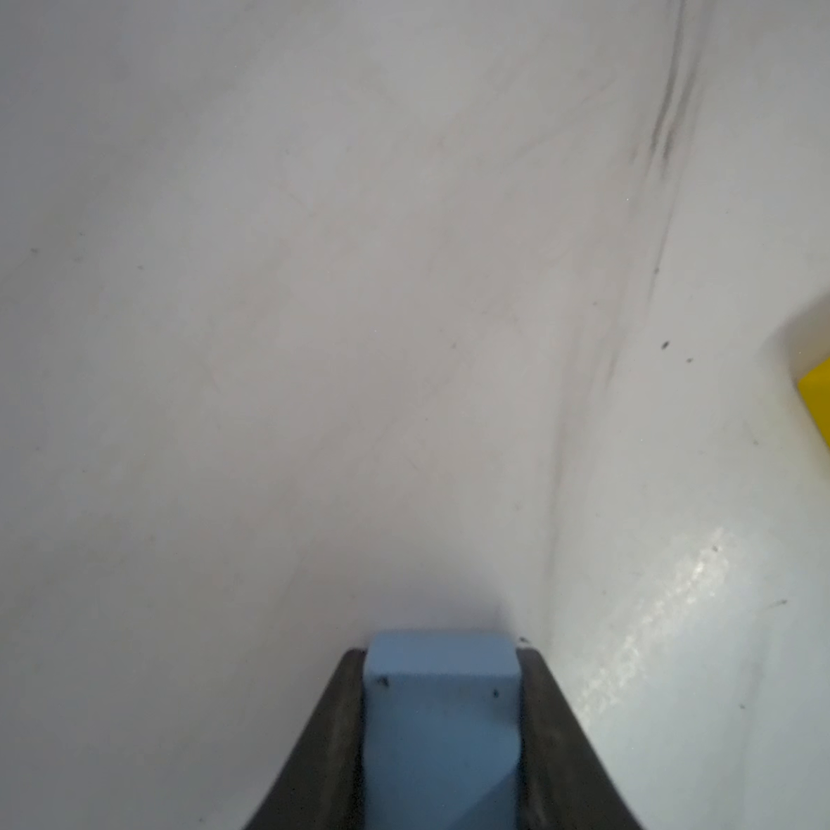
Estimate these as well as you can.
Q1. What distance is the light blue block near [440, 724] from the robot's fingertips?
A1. My estimate: 1.3 centimetres.

